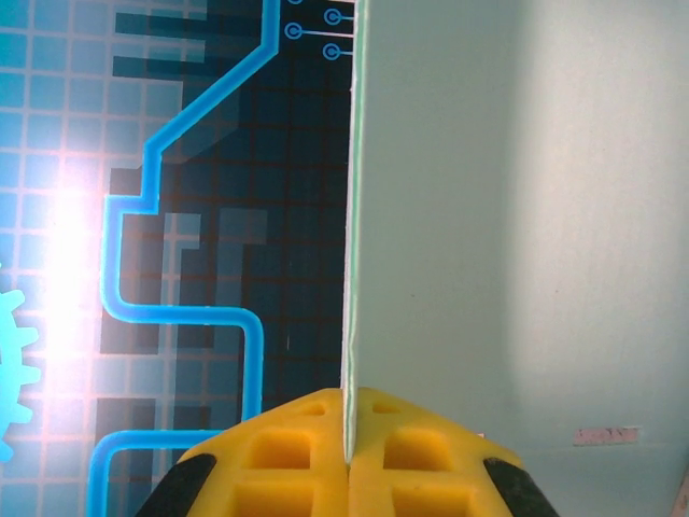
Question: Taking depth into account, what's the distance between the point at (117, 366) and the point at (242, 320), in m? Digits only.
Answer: 0.122

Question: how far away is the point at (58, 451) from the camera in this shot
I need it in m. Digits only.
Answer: 0.380

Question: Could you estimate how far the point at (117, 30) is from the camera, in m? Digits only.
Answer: 0.401

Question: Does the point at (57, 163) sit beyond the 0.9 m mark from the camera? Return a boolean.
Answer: false

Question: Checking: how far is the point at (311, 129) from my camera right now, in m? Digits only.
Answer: 0.415

